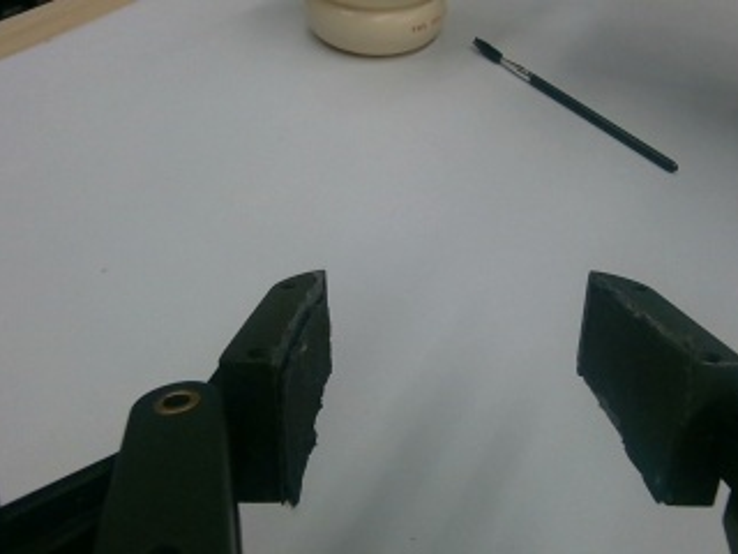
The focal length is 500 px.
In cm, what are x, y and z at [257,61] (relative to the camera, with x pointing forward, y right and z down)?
(34.7, -7.5, -14.7)

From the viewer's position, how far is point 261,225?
0.256 m

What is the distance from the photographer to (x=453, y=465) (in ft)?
0.599

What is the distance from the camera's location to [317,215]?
10.23 inches

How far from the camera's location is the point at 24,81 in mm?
332

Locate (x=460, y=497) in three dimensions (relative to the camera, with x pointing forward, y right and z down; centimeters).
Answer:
(17.6, 3.3, 7.9)

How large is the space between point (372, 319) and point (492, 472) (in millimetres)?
80

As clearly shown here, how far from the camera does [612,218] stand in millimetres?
257

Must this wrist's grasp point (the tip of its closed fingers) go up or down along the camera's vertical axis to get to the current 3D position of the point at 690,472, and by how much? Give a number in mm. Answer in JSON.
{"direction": "down", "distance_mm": 22}

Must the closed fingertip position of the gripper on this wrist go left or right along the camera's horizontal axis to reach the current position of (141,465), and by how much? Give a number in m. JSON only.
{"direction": "left", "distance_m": 0.046}

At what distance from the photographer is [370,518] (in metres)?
0.173

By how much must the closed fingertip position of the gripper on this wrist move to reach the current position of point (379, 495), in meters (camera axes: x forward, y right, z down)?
(0.065, -0.016, 0.070)

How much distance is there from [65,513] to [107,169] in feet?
0.835

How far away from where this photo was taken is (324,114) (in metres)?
0.312

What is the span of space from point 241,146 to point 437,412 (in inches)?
7.43

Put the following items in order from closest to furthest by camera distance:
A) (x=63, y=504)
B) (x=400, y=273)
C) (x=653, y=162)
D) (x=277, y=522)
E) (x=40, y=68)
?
1. (x=63, y=504)
2. (x=277, y=522)
3. (x=400, y=273)
4. (x=653, y=162)
5. (x=40, y=68)

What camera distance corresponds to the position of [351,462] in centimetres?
18.4

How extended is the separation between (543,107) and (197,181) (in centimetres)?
21.7

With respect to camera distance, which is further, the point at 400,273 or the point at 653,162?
the point at 653,162

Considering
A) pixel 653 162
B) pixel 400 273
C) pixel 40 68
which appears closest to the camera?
pixel 400 273

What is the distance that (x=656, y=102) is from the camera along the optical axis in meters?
0.321

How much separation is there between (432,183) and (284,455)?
8.62 inches

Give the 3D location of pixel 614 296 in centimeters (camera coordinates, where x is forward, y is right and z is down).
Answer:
(8.6, 4.4, 0.4)

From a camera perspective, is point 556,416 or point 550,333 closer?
point 556,416

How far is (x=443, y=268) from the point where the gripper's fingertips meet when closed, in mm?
127

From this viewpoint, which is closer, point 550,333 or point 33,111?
point 550,333

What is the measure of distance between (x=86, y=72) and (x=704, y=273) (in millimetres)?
386
